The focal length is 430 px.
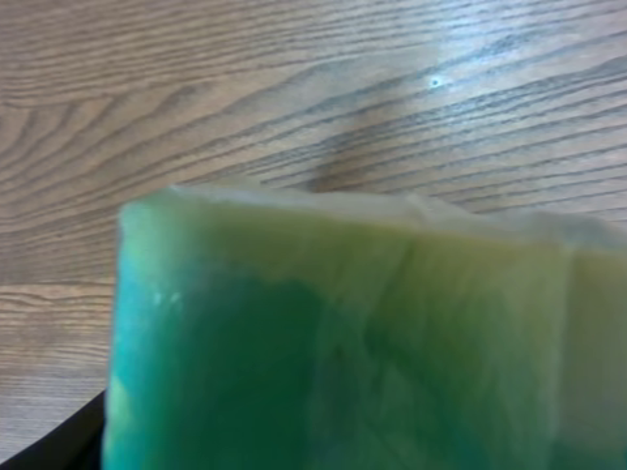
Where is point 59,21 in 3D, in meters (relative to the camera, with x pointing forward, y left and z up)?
(0.260, 0.157, 0.132)

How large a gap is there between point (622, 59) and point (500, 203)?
88 mm

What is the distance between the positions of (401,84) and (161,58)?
0.469ft

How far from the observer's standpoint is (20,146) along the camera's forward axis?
0.289 meters

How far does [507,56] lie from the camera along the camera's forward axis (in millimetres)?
216

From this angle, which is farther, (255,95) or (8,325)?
(8,325)

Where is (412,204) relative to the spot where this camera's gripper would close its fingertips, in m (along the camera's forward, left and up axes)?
(0.146, -0.057, 0.051)

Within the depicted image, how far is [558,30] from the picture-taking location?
209mm

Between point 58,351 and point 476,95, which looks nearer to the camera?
point 476,95

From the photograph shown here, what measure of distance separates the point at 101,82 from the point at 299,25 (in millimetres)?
131

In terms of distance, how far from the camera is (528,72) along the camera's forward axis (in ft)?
0.709

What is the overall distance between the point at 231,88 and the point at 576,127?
18.9 centimetres

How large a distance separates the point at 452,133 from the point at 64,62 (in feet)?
0.794

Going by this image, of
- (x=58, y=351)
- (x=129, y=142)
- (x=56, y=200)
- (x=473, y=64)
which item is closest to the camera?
(x=473, y=64)

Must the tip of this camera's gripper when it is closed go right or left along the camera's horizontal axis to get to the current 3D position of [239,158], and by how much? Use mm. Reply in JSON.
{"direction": "left", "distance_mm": 44}

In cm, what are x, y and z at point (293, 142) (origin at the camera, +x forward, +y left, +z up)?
(25.0, 1.2, 5.4)

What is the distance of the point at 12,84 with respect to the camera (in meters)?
0.278

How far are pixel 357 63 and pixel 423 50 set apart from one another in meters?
0.036

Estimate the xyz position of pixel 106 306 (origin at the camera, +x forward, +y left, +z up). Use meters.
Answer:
(0.307, 0.151, -0.052)

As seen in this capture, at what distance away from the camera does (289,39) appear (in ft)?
0.773

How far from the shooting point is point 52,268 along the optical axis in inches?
12.14

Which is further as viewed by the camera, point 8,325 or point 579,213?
point 8,325

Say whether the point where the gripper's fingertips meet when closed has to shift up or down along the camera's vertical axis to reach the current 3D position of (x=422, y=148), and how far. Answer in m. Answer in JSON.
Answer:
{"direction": "up", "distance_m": 0.082}

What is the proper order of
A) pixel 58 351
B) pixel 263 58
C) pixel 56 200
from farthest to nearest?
pixel 58 351 > pixel 56 200 > pixel 263 58

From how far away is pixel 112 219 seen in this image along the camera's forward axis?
0.945 ft

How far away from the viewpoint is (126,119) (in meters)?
0.268

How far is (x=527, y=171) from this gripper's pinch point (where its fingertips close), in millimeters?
190
